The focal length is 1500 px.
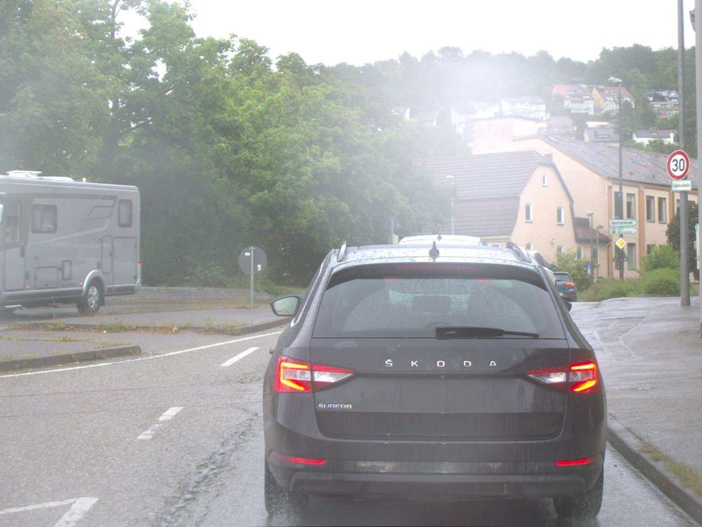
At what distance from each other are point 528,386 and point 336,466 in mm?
930

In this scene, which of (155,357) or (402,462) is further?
(155,357)

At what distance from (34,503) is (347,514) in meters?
2.55

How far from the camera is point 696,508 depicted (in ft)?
27.2

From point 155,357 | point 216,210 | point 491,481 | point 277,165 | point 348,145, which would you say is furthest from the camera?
point 348,145

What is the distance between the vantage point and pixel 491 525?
21.9ft

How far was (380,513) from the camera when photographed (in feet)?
22.3

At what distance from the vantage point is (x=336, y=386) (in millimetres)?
6788

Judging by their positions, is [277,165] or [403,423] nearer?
[403,423]

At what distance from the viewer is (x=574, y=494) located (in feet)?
22.3

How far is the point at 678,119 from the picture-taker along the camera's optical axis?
2999 centimetres

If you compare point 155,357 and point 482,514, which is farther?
point 155,357

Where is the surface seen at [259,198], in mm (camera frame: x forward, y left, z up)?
(46936, 2838, 2009)

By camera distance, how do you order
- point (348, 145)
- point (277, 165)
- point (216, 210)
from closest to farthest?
point (216, 210), point (277, 165), point (348, 145)

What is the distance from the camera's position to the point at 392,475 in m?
6.71

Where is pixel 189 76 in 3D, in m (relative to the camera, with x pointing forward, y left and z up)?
(40.77, 4.36, 5.03)

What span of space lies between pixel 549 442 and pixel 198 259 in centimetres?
3727

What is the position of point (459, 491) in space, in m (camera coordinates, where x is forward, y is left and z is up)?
(6.70, -0.48, -1.01)

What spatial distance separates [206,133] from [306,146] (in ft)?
17.4

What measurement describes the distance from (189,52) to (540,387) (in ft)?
116

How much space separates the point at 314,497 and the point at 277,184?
134ft

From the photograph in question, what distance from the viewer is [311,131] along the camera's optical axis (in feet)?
176

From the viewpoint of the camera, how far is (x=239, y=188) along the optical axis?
45.7 metres
